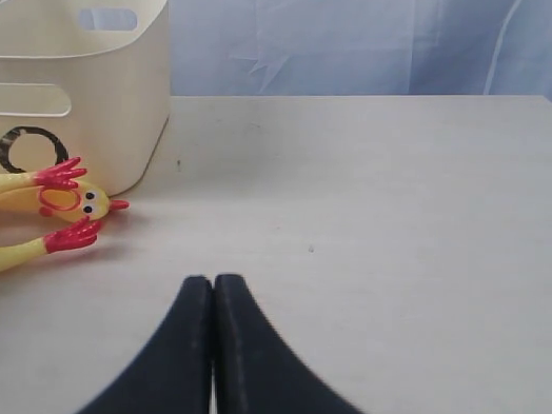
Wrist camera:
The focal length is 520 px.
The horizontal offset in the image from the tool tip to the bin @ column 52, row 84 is 127mm to the left.
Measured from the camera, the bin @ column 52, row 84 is 424mm away.
